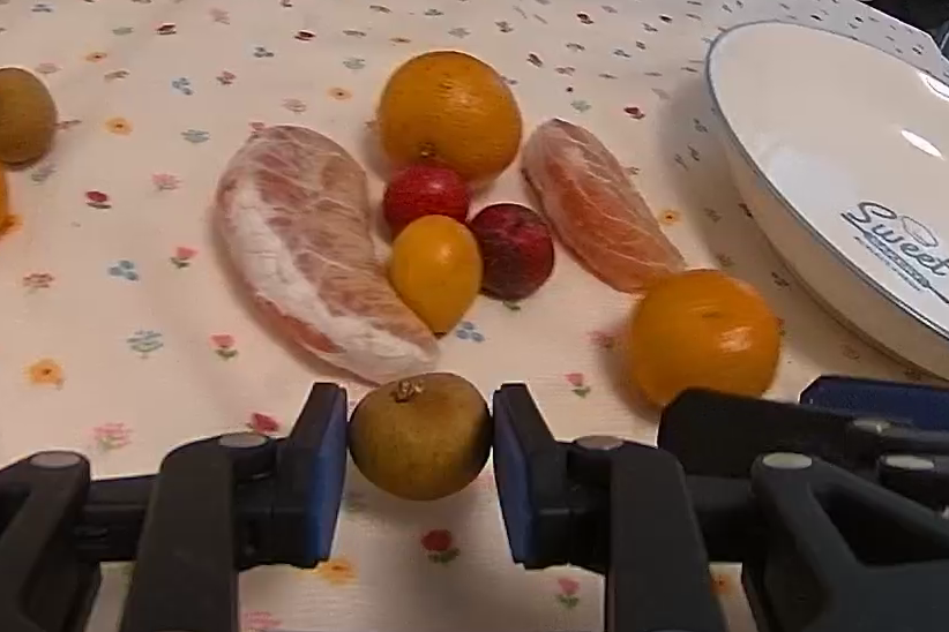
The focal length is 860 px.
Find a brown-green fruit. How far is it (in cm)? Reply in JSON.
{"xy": [417, 431], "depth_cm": 13.5}
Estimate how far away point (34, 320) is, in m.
0.19
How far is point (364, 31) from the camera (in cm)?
33.3
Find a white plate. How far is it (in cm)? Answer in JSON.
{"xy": [910, 208], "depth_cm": 32.1}
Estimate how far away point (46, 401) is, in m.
0.17
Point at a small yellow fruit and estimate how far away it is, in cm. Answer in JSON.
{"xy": [435, 265], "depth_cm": 21.2}
